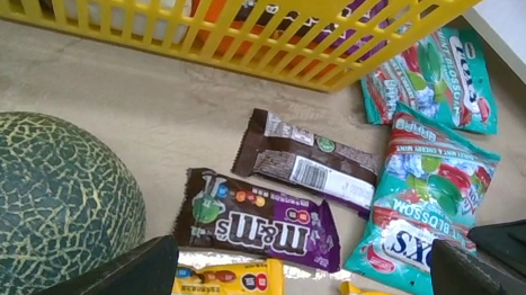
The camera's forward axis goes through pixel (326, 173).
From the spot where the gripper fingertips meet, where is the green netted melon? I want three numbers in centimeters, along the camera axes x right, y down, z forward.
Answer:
(-10.8, -1.0, 3.7)
